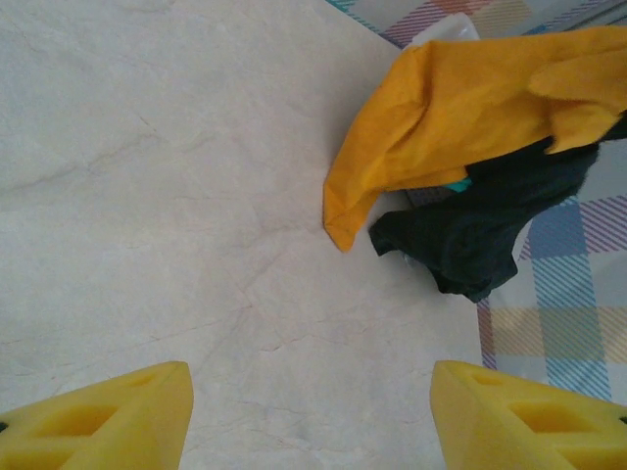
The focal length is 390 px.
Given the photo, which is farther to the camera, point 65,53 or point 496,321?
point 496,321

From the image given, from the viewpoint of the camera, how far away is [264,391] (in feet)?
1.251

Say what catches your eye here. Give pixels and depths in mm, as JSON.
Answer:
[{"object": "counter", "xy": [147, 196], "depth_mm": 336}]

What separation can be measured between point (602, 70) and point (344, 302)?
35.3cm

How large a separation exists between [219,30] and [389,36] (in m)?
0.344

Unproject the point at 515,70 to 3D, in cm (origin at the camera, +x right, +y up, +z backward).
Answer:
(22.3, 17.7, -40.8)

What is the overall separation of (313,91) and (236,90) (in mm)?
121

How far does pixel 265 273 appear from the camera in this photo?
1.328ft

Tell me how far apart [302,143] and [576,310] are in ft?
1.802

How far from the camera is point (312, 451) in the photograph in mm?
408

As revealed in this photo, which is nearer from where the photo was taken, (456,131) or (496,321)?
(456,131)

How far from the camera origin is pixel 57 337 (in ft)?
0.908

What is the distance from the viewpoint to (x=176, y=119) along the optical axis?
0.365m

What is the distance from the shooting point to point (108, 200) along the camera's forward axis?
31.4 cm

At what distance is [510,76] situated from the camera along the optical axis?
1.348ft

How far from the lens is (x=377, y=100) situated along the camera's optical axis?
1.464 ft

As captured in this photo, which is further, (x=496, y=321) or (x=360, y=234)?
(x=496, y=321)

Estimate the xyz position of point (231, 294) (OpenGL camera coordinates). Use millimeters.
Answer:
(-74, -56, -375)
